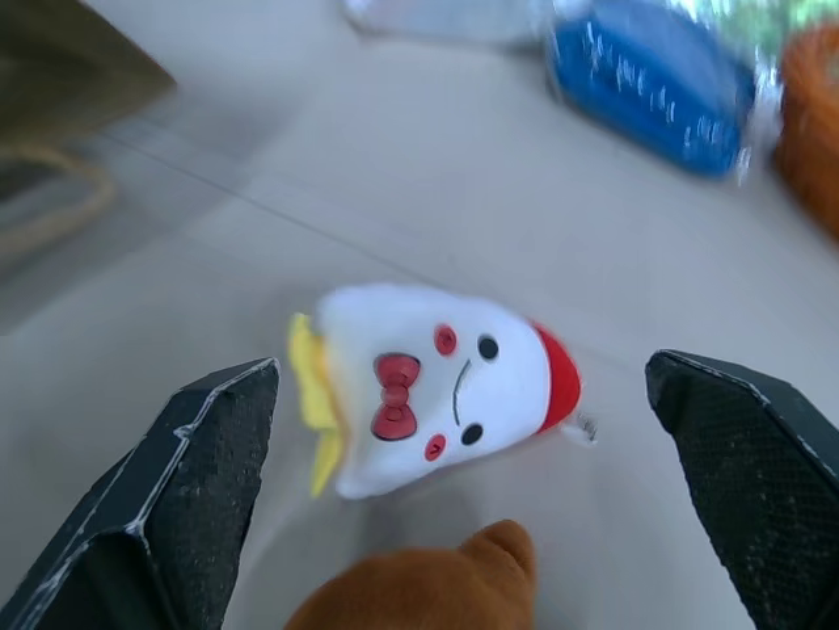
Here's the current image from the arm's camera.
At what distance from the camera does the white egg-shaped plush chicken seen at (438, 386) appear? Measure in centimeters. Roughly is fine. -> 16 centimeters
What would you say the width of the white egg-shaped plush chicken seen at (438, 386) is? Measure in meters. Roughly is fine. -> 0.06 meters
